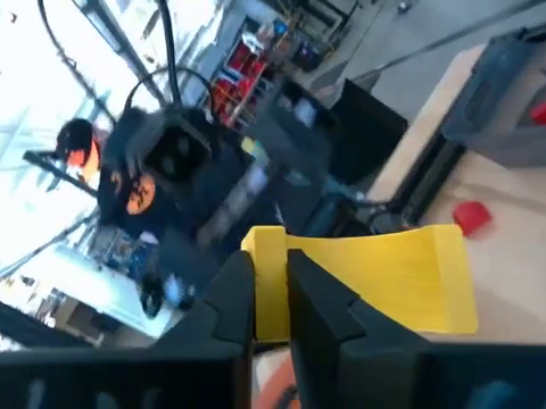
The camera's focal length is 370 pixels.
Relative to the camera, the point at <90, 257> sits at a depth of 455.0 cm.
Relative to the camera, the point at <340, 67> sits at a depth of 491.9 cm.
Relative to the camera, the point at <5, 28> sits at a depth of 233.4 cm.
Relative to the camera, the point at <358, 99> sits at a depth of 240.1 cm.
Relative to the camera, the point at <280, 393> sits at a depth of 43.6 cm.
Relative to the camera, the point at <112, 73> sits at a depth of 339.8 cm.
